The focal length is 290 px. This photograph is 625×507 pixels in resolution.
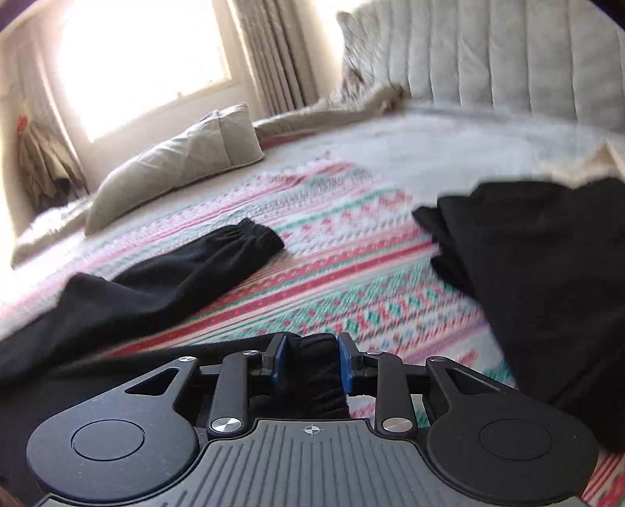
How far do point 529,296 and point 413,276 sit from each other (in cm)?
11.5

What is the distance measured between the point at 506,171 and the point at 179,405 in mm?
511

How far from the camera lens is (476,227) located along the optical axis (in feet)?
0.703

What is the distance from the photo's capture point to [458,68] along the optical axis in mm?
662

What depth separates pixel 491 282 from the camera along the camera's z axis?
0.538 ft

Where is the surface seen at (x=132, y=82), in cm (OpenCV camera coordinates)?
(-158.5, -164.5, 178.6)

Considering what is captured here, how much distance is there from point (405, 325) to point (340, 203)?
0.248m

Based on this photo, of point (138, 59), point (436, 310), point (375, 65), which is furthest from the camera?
point (138, 59)

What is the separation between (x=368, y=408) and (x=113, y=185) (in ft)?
3.248

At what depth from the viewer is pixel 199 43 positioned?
183.2 centimetres

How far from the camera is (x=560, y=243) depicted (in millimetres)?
170

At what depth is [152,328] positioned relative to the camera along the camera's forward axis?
0.834ft

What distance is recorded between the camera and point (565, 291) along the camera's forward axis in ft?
0.413

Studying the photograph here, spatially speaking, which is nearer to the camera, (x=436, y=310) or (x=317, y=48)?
(x=436, y=310)

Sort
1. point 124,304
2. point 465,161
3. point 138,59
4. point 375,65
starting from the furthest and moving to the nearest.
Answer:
point 138,59 > point 375,65 > point 465,161 > point 124,304

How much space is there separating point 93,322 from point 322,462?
0.315 meters

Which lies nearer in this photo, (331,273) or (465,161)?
(331,273)

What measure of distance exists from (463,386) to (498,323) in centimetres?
9.2

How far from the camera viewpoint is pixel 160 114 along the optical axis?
6.493 ft

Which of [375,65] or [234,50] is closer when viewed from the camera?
[375,65]

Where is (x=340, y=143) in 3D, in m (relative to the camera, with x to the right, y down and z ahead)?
(0.069, -0.341, 0.731)

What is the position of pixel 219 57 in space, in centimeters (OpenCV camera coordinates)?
(-82.9, -187.4, 196.6)

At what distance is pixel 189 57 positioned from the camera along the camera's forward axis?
6.128ft
